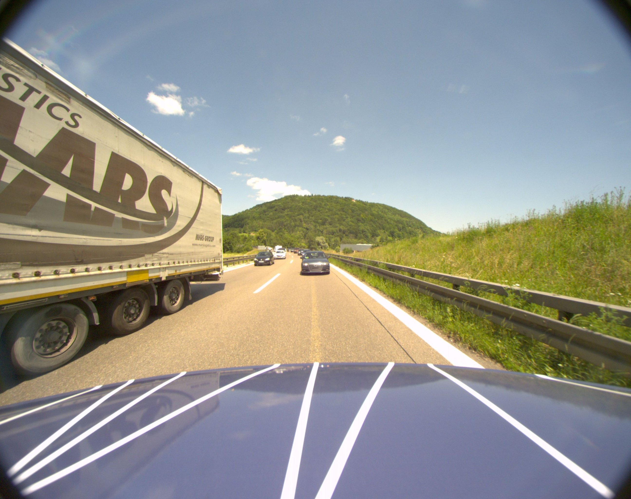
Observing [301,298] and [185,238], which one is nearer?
[185,238]

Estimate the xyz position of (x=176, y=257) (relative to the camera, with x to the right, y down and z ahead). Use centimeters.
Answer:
(-357, 14, 564)

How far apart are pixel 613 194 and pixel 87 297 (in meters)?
13.6

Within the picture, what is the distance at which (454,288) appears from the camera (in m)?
4.53

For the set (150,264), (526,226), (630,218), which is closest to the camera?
(150,264)

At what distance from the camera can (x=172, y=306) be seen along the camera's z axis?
572cm

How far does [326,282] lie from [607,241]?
855 centimetres

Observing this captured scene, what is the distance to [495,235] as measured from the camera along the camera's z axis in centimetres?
1091

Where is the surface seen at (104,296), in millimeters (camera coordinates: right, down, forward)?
(-3510, 741, 3655)

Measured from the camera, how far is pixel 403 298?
5.73 meters

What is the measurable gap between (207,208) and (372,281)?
22.0ft

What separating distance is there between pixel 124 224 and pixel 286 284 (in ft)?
23.7

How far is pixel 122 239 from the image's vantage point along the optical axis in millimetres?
4030

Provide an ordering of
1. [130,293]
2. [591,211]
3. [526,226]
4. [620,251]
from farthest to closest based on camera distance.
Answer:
1. [526,226]
2. [591,211]
3. [620,251]
4. [130,293]

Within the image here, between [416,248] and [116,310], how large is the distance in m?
18.4

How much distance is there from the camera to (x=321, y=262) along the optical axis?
1268 centimetres

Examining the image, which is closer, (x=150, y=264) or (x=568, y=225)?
(x=150, y=264)

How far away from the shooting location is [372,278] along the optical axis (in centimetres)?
934

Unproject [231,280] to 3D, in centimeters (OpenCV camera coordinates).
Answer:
(-489, 161, 1273)

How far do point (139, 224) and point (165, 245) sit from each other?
0.89m

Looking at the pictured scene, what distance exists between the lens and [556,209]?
8676 millimetres

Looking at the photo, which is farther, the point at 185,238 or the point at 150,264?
the point at 185,238

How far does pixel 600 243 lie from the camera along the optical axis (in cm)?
543
